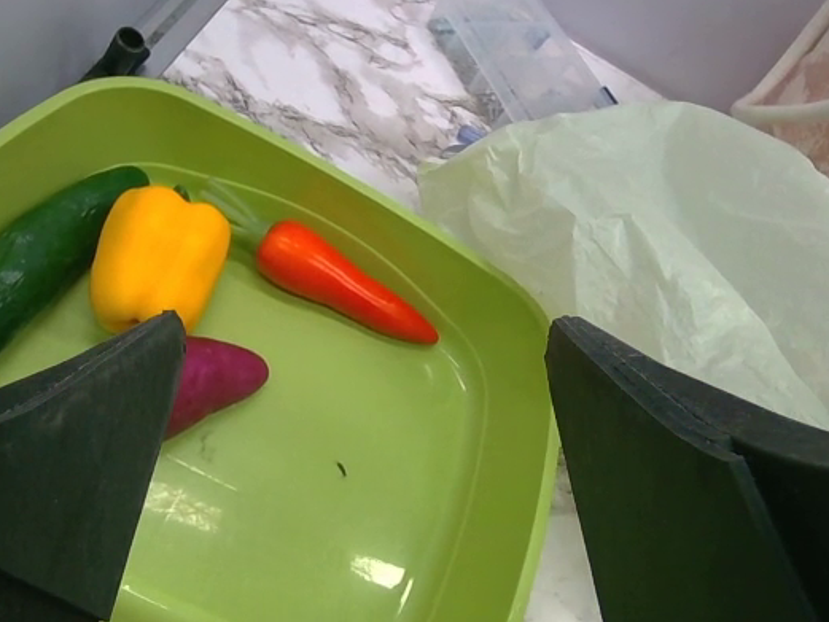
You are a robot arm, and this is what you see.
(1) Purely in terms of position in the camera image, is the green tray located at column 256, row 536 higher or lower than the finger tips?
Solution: Lower.
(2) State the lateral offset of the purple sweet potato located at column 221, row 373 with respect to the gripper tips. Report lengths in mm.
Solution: 91 mm left.
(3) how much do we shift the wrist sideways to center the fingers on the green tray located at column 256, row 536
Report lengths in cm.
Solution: 7.1 cm left.
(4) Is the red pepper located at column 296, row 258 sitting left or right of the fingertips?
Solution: Left.
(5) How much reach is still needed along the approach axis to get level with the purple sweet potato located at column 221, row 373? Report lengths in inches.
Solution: Roughly 3.7 in.
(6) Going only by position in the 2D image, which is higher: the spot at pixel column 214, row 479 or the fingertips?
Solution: The fingertips.
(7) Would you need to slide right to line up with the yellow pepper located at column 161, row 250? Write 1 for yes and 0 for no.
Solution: 0
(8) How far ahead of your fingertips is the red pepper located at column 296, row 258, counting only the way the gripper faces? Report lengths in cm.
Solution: Roughly 18.1 cm.
